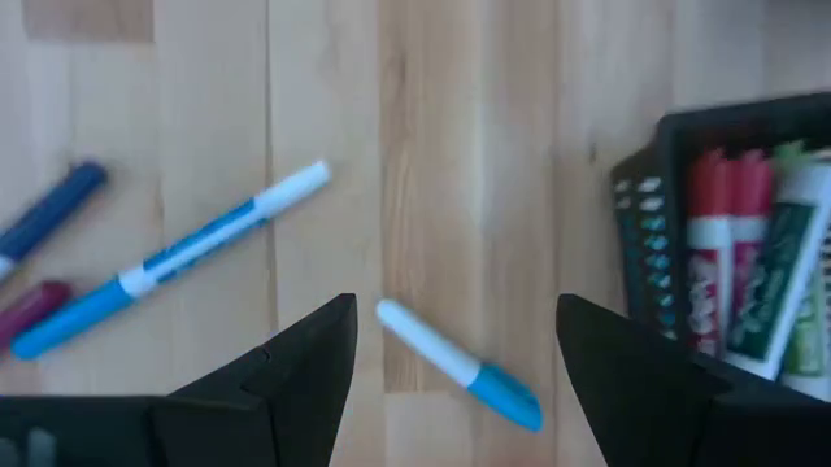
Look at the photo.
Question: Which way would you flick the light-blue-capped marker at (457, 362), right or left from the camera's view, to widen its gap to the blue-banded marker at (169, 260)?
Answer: right

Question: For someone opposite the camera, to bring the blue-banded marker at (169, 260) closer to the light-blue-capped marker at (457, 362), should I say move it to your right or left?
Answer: left

